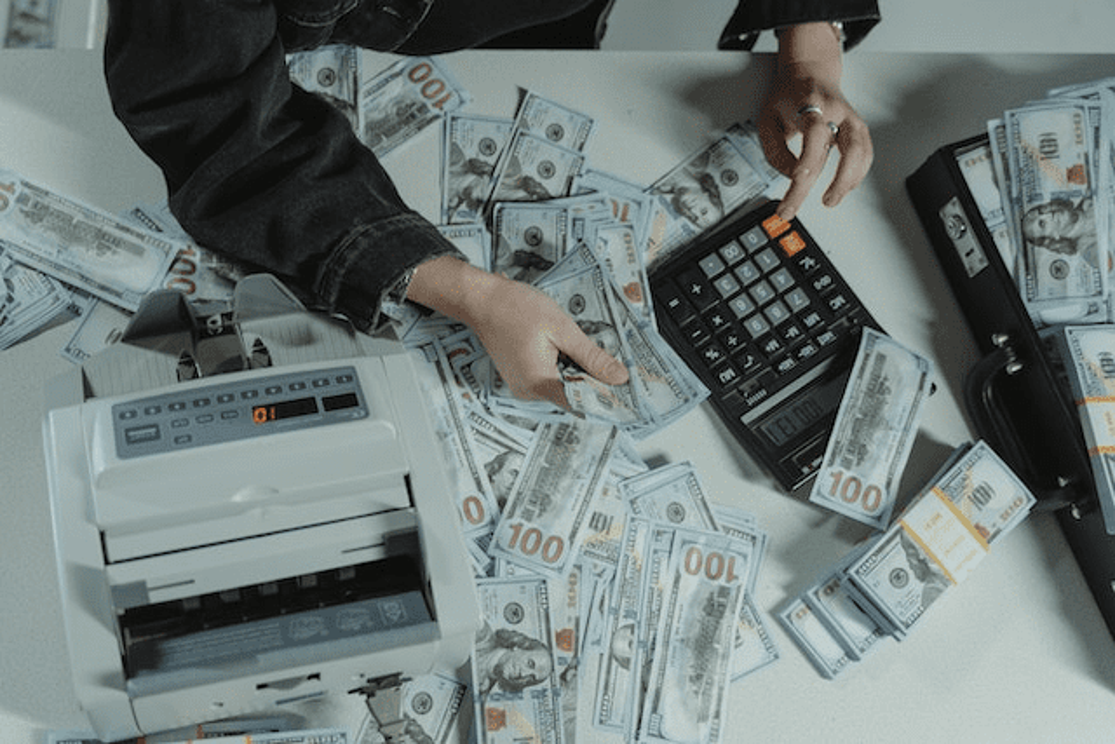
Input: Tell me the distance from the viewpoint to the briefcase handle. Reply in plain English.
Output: I'd estimate 1.26 metres.
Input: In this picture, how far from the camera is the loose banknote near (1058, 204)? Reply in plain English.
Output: About 1.26 metres from the camera.
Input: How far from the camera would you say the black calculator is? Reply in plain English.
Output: 1.25 metres or so.
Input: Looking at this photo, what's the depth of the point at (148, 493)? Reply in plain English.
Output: I'd estimate 0.99 metres.
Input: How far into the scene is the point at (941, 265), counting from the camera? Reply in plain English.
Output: 1.31 metres or so.
